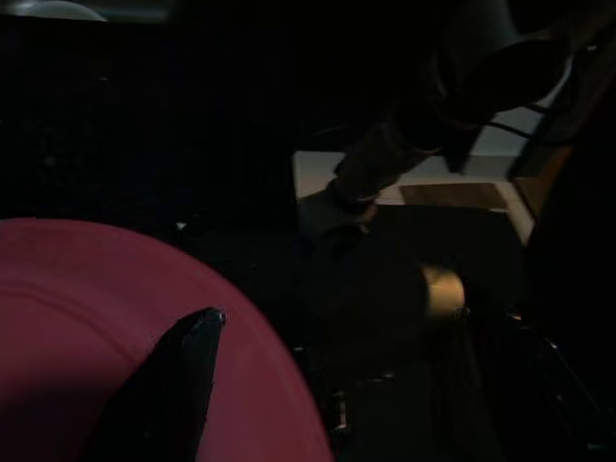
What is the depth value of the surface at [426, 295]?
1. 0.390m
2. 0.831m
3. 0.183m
1.
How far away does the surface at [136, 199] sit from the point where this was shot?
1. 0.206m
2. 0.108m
1.
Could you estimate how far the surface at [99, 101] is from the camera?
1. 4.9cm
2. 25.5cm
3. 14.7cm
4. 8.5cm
2.
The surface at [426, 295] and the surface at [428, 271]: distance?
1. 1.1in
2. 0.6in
1.
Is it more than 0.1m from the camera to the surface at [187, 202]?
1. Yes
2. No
1.
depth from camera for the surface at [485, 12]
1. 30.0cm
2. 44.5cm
1.
